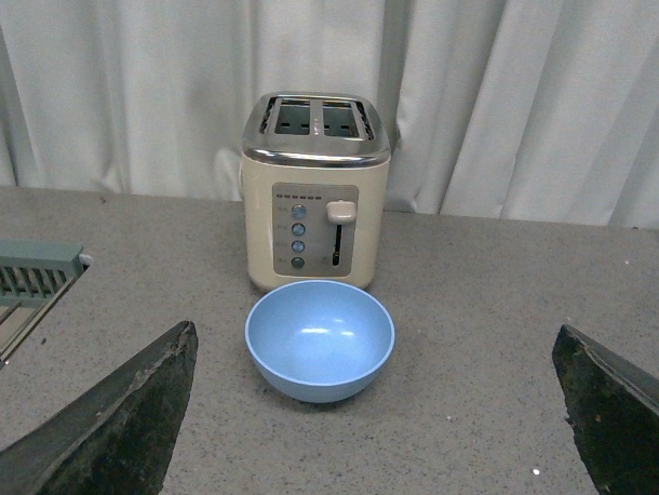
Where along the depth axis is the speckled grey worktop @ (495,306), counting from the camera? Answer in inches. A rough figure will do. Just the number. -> 21
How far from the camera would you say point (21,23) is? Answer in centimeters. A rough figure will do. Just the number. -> 59
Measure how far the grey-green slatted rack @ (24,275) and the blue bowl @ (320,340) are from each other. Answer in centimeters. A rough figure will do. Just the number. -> 43
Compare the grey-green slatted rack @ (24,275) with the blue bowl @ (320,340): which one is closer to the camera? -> blue bowl
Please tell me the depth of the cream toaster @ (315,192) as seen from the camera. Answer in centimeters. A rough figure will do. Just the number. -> 42
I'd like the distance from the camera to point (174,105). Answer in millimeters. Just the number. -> 645
